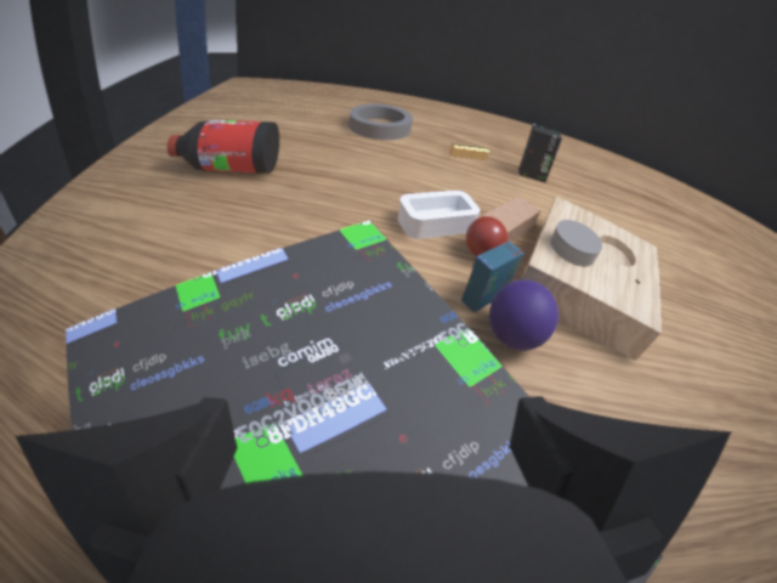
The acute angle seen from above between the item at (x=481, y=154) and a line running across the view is 4 deg.
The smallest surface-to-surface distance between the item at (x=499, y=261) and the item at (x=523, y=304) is 0.3 in.
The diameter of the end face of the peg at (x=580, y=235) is 2.0 in.
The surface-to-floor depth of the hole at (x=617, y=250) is 0.4 in.
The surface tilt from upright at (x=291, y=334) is 90 deg.
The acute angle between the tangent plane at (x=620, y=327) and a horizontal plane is 90 deg.
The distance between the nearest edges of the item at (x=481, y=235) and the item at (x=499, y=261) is 0.8 in.
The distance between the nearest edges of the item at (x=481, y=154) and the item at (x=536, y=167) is 2.0 in.
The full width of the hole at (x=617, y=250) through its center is 1.9 in.
